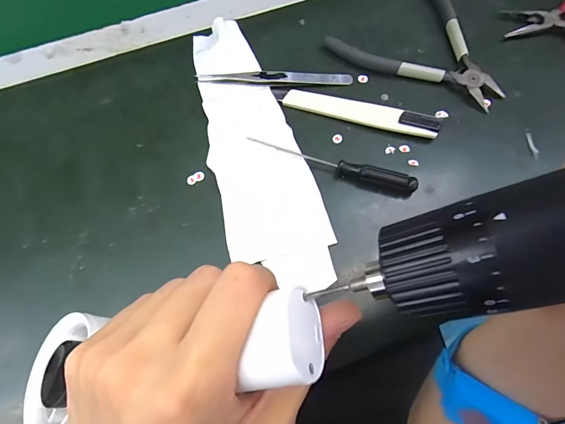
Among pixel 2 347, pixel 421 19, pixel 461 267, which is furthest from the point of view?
pixel 421 19

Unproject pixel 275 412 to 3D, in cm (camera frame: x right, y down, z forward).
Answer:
(-0.3, 7.9, 13.7)

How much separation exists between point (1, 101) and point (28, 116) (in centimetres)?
3.2

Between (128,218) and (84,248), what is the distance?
38mm

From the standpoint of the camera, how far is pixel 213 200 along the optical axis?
266 mm

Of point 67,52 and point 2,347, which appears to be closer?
point 2,347

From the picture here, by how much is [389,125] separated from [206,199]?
156mm

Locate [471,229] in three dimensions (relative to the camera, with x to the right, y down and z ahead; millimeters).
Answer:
(52, 5, 94)

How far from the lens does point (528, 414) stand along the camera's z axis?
15.0cm

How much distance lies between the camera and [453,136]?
0.28 m

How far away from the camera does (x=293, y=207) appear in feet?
0.87

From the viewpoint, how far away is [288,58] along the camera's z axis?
12.19 inches

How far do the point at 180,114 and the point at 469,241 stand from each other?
0.26m

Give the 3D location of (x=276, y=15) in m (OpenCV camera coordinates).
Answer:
(-0.006, -0.183, 0.325)

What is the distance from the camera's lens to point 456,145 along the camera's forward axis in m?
0.27

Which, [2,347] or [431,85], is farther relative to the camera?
[431,85]

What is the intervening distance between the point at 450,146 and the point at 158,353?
0.838 ft

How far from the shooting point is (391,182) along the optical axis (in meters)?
0.26

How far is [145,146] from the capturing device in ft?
0.94

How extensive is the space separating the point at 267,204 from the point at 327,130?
0.08 metres

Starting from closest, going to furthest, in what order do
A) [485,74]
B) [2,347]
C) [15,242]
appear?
1. [2,347]
2. [15,242]
3. [485,74]

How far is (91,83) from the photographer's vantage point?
0.31 meters
